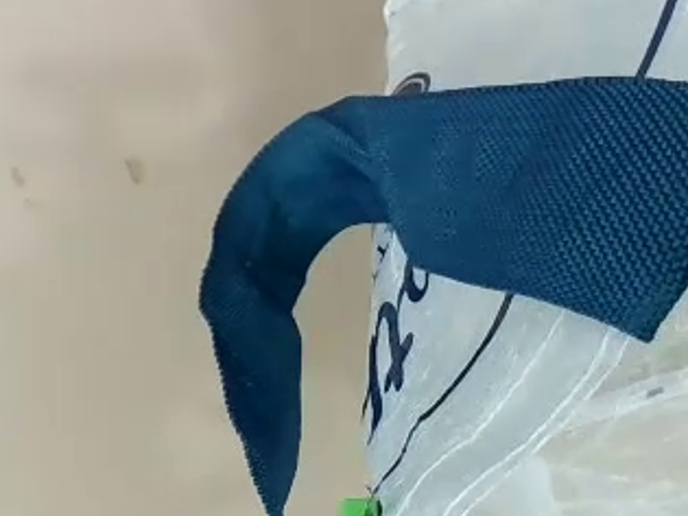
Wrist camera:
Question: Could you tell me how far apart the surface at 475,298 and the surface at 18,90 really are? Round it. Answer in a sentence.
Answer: Going straight from the surface at 475,298 to the surface at 18,90 covers 12 inches.

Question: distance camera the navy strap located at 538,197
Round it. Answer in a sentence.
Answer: The depth of the navy strap located at 538,197 is 5 inches.

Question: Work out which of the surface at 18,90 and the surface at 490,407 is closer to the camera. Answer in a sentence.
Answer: The nearer to the camera, of the surface at 18,90 and the surface at 490,407, is the surface at 490,407.

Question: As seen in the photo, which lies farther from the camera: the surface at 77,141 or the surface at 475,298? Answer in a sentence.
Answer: Comparing how far the surface at 77,141 and the surface at 475,298 are from the camera, the farther is the surface at 77,141.

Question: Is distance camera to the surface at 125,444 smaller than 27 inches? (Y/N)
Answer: Y.

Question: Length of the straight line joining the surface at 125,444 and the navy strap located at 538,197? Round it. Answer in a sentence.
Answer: The surface at 125,444 and the navy strap located at 538,197 sit about 13 inches from each other.

